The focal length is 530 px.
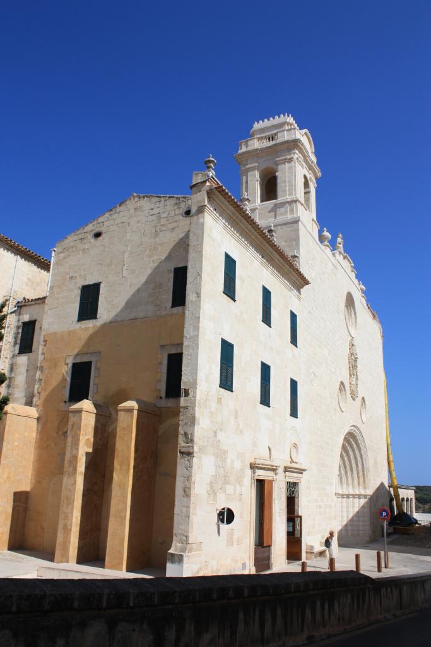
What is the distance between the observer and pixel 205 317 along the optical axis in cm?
1385

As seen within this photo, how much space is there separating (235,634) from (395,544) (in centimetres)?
2683

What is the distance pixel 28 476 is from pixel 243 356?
7.91 m

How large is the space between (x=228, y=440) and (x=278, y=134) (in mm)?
16394

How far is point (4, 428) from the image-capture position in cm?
1636

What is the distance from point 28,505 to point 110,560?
4604mm

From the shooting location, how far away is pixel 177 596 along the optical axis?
4.92 meters

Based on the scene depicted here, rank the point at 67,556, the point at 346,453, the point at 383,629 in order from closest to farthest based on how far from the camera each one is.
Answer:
the point at 383,629 → the point at 67,556 → the point at 346,453

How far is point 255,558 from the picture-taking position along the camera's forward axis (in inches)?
600

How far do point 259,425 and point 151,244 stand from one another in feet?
22.3

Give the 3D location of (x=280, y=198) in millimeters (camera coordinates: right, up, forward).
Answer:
(2900, 5589, 23734)

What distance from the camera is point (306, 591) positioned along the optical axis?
6.87 meters

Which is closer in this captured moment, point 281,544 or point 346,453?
point 281,544

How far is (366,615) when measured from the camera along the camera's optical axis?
27.6 ft

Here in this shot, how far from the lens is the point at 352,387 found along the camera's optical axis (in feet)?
91.8

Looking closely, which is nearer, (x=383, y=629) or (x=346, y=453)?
(x=383, y=629)

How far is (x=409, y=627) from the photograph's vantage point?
884cm

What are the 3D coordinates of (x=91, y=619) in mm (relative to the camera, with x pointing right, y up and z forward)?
(-969, -2316, 4168)

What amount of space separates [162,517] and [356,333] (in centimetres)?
1921

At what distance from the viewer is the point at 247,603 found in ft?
18.9

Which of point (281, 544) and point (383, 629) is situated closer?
point (383, 629)

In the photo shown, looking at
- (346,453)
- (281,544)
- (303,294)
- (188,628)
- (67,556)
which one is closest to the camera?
(188,628)

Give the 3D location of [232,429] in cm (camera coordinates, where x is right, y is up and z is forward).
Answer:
(47, -292, 1467)
